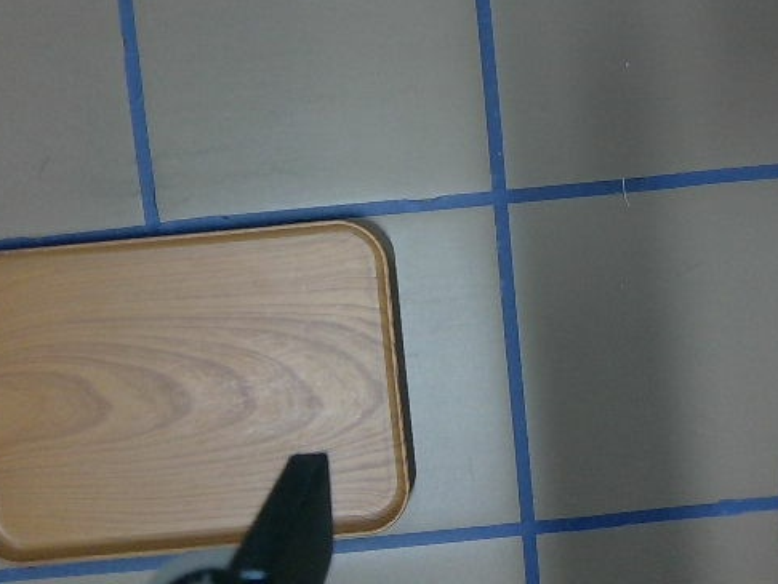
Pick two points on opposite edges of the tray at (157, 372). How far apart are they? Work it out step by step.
Physical size ≈ 22.1 cm
Edges: (171, 237), (198, 545)
Size in the image = √((198 − 171)² + (545 − 237)²) = 309 px
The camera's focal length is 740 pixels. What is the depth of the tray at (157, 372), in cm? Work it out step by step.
Distance from the camera = focal length × physical size ÷ size in the image = 740 × 22.1 ÷ 309 = 52.9 cm
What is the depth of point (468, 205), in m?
0.517
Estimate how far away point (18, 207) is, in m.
0.512
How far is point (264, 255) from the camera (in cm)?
51.5
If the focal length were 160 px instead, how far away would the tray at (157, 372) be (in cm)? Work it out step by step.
Distance from the camera = focal length × physical size ÷ size in the image = 160 × 22.1 ÷ 309 = 11.4 cm
